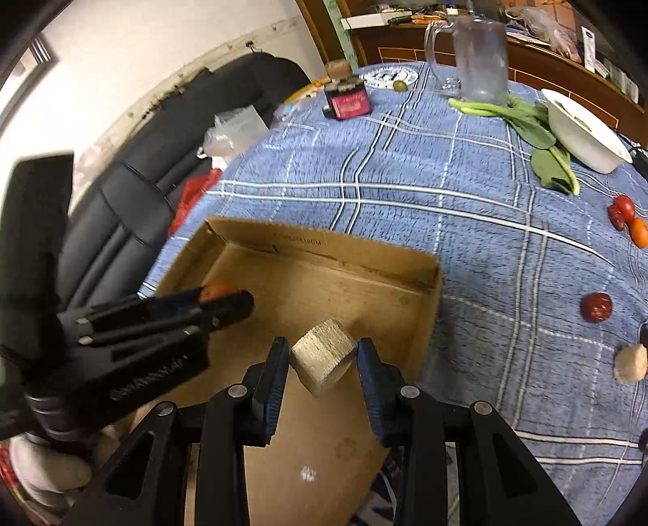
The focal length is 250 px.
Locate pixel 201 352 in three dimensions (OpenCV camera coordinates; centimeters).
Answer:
(-4.6, 2.8, 8.5)

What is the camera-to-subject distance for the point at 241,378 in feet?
0.528

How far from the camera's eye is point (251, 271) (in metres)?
0.210

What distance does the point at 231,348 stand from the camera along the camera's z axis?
0.175 m

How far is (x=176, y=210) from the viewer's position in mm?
833

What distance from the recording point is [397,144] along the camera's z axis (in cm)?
23.6

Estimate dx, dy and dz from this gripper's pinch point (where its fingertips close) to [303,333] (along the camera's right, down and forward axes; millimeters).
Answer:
(-12, 0, 37)

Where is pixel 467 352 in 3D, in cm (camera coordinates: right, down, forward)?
(8.9, 4.4, 12.7)

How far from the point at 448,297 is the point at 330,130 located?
0.775 ft

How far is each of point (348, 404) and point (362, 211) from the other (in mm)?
152

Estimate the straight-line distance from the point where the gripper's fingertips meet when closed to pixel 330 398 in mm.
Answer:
38

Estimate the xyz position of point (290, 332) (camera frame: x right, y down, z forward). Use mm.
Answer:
(-20, 37, 169)

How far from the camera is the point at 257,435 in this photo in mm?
61

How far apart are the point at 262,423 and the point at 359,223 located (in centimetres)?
17.0

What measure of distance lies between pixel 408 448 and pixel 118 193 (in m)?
1.097

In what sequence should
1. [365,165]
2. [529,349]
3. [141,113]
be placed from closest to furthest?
1. [529,349]
2. [365,165]
3. [141,113]

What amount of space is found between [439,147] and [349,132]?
0.346ft

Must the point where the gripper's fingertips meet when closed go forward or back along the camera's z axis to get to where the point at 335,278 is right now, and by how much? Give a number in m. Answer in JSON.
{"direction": "forward", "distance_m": 0.052}

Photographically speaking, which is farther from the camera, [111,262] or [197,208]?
[111,262]

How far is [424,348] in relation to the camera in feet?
0.352

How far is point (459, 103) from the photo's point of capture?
0.239m

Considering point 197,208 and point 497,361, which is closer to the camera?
point 497,361

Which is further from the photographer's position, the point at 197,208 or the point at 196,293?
the point at 197,208

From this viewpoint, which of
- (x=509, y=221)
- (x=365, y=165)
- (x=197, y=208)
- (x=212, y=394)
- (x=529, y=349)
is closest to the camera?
(x=529, y=349)

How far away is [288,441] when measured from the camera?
13.1 cm

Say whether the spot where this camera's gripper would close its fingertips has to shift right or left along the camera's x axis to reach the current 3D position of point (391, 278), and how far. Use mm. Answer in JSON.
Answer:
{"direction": "right", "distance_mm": 45}

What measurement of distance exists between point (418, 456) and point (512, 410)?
0.110 m
